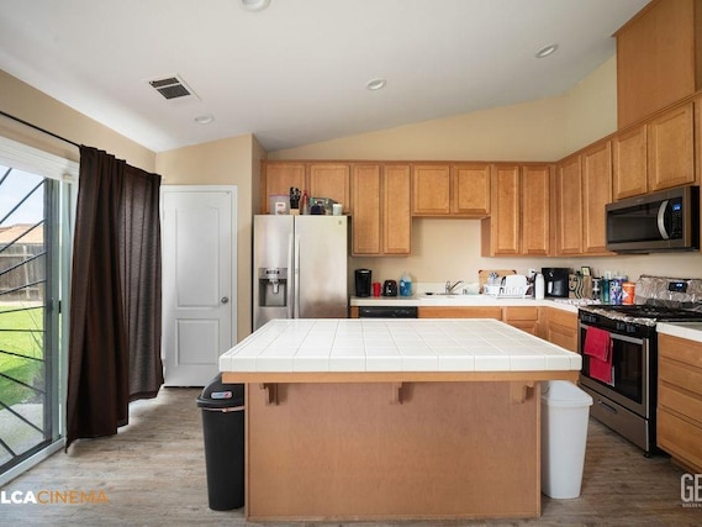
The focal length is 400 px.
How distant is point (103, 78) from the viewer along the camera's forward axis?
2454mm

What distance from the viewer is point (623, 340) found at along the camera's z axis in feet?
8.86

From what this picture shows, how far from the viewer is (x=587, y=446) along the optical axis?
270 cm

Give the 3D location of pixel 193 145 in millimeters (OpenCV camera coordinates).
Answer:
(-1523, -1144, 3891)

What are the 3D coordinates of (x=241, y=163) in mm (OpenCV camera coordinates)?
(-1065, -972, 3912)

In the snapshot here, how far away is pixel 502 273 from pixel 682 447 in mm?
2443

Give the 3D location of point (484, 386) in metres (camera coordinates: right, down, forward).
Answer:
(0.63, 0.59, 1.89)

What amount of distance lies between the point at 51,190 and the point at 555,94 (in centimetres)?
486

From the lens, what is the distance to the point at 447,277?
454 centimetres

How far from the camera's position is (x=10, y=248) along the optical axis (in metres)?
2.42

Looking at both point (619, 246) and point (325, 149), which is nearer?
point (619, 246)

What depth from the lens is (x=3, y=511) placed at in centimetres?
205

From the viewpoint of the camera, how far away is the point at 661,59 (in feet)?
9.39

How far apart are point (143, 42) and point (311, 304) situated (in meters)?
2.36

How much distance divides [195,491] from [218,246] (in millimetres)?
2273

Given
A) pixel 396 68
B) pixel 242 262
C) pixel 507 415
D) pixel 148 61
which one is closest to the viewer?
pixel 507 415

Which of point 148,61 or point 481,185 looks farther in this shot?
point 481,185

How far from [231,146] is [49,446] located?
2776mm

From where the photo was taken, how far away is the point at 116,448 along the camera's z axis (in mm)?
2710

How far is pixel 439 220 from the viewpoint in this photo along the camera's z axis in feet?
14.8

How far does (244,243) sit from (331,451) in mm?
2453

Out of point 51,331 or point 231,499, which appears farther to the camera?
point 51,331

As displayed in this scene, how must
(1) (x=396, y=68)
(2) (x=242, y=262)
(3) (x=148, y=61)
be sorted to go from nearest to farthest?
(3) (x=148, y=61) < (1) (x=396, y=68) < (2) (x=242, y=262)
